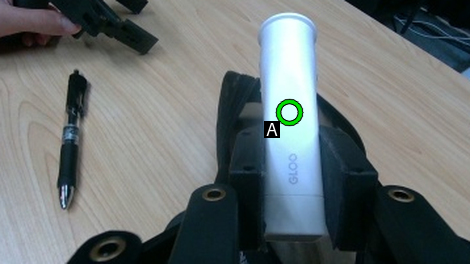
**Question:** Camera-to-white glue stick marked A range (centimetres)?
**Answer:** 11.0 cm.

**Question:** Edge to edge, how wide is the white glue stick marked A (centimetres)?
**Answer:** 2.0 cm.

